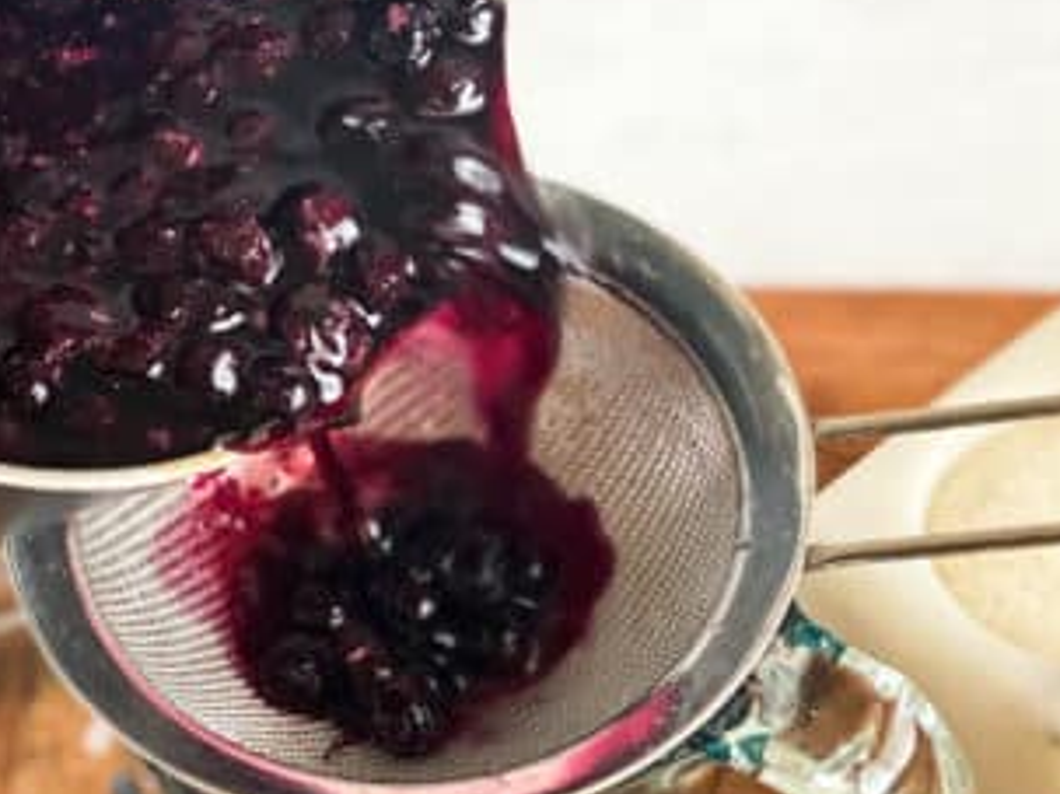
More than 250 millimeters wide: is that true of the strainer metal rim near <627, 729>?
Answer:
No
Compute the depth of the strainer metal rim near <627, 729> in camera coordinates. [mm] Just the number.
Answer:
635
